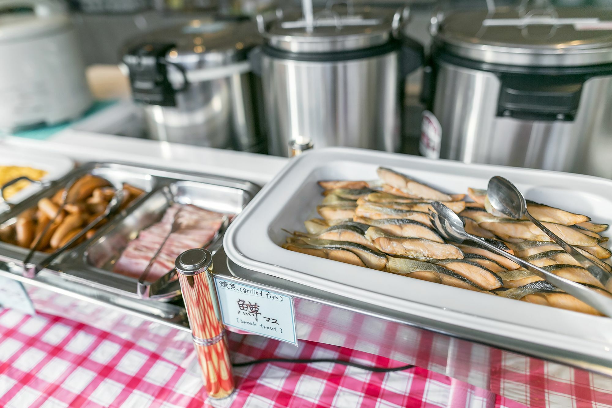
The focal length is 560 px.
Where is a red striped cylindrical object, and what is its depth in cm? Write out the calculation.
Location: (205, 321)
Edge pixels: (190, 250), (222, 397)
Span in pixels = sqrt((222 - 190)**2 + (397 - 250)**2) = 150 px
Actual span ~ 20.9 cm
Distance = focal length * actual span / span in pixels = 560 * 20.9 / 150 = 78.0 cm
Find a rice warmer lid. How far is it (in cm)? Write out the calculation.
Location: (202, 43)
Edge pixels: (125, 48), (258, 39)
Span in pixels = sqrt((258 - 125)**2 + (48 - 39)**2) = 133 px
Actual span ~ 31.0 cm
Distance = focal length * actual span / span in pixels = 560 * 31.0 / 133 = 130.5 cm
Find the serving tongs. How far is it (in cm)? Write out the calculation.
Location: (170, 278)
Edge pixels: (148, 297), (224, 215)
Span in pixels = sqrt((224 - 148)**2 + (297 - 215)**2) = 112 px
Actual span ~ 17.0 cm
Distance = focal length * actual span / span in pixels = 560 * 17.0 / 112 = 85.0 cm
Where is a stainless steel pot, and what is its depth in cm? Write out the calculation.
Location: (334, 79)
Edge pixels: (263, 94), (420, 62)
Span in pixels = sqrt((420 - 263)**2 + (94 - 62)**2) = 160 px
Actual span ~ 32.5 cm
Distance = focal length * actual span / span in pixels = 560 * 32.5 / 160 = 113.8 cm
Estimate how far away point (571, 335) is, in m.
0.622
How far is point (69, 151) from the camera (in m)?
1.277
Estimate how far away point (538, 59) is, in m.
0.945
